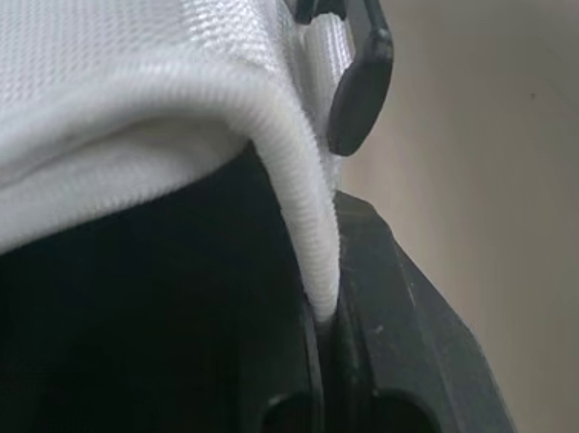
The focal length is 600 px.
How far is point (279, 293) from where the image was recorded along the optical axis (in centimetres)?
6.5

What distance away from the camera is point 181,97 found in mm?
53

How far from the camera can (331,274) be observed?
6.5 centimetres

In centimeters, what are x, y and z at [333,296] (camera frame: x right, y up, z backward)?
(0.5, -0.8, -6.5)

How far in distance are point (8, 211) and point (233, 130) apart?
0.073 ft

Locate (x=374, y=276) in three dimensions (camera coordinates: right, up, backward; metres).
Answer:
(0.009, -0.007, -0.069)

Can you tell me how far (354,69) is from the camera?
71mm

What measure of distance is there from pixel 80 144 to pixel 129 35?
1.2 centimetres

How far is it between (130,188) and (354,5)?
0.139 feet

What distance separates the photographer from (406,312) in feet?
0.213

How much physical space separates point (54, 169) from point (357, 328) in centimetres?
3.4

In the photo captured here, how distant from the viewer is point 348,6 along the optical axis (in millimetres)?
83

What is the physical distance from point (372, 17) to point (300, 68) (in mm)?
13

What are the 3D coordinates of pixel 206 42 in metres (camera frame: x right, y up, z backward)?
(-0.008, 0.017, -0.056)

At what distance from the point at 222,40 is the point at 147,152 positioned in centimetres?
1.3

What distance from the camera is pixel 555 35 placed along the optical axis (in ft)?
0.671

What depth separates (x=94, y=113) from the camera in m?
0.053

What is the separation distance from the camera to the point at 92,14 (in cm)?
6.2
